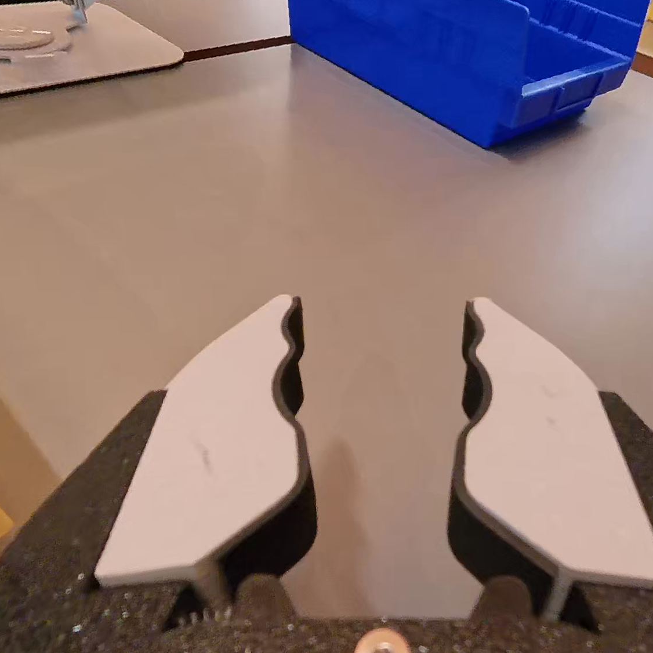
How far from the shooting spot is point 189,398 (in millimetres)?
93

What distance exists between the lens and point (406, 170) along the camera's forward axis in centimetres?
35.0

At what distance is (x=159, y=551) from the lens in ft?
0.217

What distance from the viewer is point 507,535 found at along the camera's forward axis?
6.2 centimetres

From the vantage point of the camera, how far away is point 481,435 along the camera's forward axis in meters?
0.078

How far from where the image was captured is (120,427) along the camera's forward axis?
0.289 ft

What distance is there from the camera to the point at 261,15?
21.79 inches

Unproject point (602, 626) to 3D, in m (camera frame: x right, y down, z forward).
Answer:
(0.033, 0.036, 0.050)

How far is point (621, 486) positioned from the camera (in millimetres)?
66

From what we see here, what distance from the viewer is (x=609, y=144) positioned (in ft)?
1.356

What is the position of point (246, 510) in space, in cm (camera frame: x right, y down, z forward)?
(-1.1, 2.7, 7.0)
